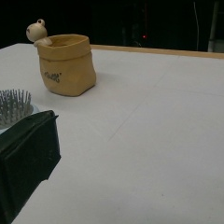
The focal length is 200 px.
camera range to the pouch at (67, 63) = 0.282 meters.
the pouch at (67, 63) - width = 0.077 meters.
